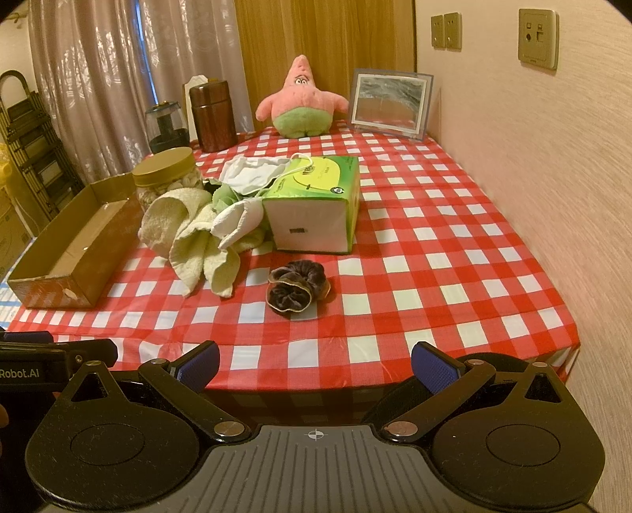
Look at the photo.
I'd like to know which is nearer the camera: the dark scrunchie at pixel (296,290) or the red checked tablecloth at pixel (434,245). dark scrunchie
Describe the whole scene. A robot gripper faces a table with a red and white checked cloth, set against a pale wall with a curtain behind it. On the table are a pink plush toy, a picture frame, a green box, a jar, a brown canister, an open cardboard box, some crumpled cloth and a dark scrunchie.
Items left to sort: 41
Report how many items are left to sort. 41 items
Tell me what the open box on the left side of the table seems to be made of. It seems to be made of cardboard.
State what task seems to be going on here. The gripper seems to be positioned to pick up or tidy items on the table, though it isn't holding anything yet.
